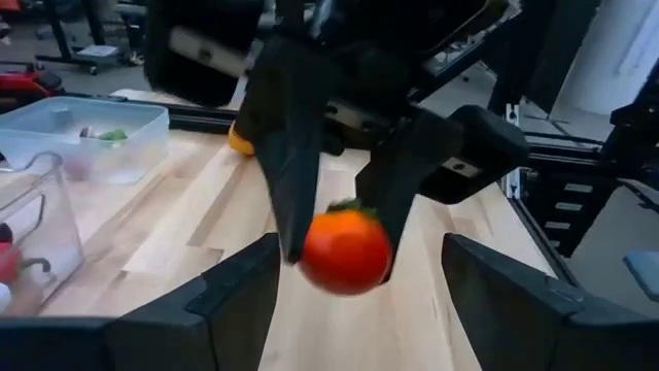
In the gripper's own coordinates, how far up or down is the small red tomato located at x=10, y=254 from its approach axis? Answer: down by 7.7 centimeters
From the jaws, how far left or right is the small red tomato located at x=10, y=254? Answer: left by 25.5 centimeters
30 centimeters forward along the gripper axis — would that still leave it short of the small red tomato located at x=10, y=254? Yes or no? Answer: no
